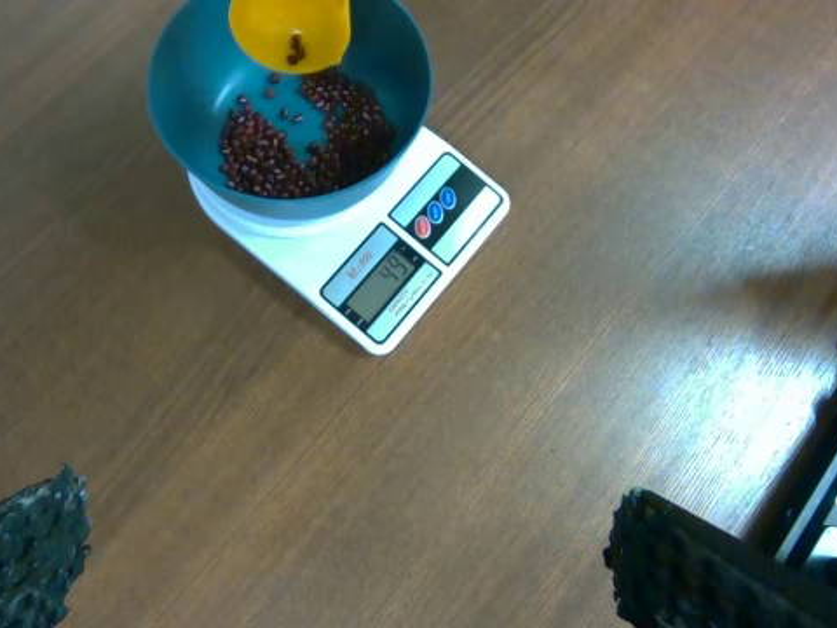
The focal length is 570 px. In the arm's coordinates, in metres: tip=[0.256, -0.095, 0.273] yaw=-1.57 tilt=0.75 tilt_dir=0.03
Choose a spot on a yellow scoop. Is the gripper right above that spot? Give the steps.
Yellow scoop: at (290, 32)
Where the gripper would land: (368, 493)
Error right in the picture ≈ -0.042 m
Error up in the picture ≈ 0.241 m
Picture right, in the arm's axes = (cos(yaw), sin(yaw)) = (cos(-1.57), sin(-1.57)) = (0.001, -1.000)
Picture up, in the arm's axes = (-sin(yaw), cos(yaw)) = (1.000, 0.001)
Move = error right * picture right + error up * picture up = -0.042 * (0.001, -1.000) + 0.241 * (1.000, 0.001) = (0.241, 0.042) m
Goal = tip + move = (0.256, -0.095) + (0.241, 0.042) = (0.497, -0.053) m
Length of the move = sqrt(0.241^2 + 0.042^2) = 0.245 m
Lined up (within 0.02 m)? 0.245 >= 0.02, so no
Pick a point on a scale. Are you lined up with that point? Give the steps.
Scale: at (370, 260)
Where the gripper would land: (368, 493)
Error right in the picture ≈ 0.001 m
Error up in the picture ≈ 0.153 m
Picture right, in the arm's axes = (cos(yaw), sin(yaw)) = (cos(-1.57), sin(-1.57)) = (0.001, -1.000)
Picture up, in the arm's axes = (-sin(yaw), cos(yaw)) = (1.000, 0.001)
Move = error right * picture right + error up * picture up = 0.001 * (0.001, -1.000) + 0.153 * (1.000, 0.001) = (0.153, -0.001) m
Goal = tip + move = (0.256, -0.095) + (0.153, -0.001) = (0.409, -0.096) m
Length of the move = sqrt(0.153^2 + (-0.001)^2) = 0.153 m
Lined up (within 0.02 m)? 0.153 >= 0.02, so no
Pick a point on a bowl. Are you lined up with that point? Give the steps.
Bowl: at (201, 70)
Where the gripper would land: (368, 493)
Error right in the picture ≈ -0.111 m
Error up in the picture ≈ 0.268 m
Picture right, in the arm's axes = (cos(yaw), sin(yaw)) = (cos(-1.57), sin(-1.57)) = (0.001, -1.000)
Picture up, in the arm's axes = (-sin(yaw), cos(yaw)) = (1.000, 0.001)
Move = error right * picture right + error up * picture up = -0.111 * (0.001, -1.000) + 0.268 * (1.000, 0.001) = (0.268, 0.111) m
Goal = tip + move = (0.256, -0.095) + (0.268, 0.111) = (0.524, 0.016) m
Length of the move = sqrt(0.268^2 + 0.111^2) = 0.290 m
Lined up (within 0.02 m)? 0.290 >= 0.02, so no
